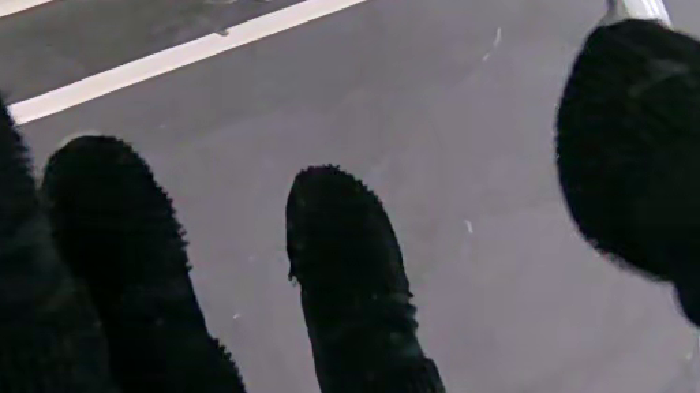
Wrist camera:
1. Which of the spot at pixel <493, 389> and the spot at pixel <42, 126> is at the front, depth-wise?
the spot at pixel <42, 126>
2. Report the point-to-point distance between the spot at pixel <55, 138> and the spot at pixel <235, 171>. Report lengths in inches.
4.1in
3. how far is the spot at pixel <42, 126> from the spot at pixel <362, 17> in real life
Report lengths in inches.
8.0in
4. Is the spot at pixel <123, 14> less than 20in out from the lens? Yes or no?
yes
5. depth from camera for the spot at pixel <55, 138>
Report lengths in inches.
16.0in
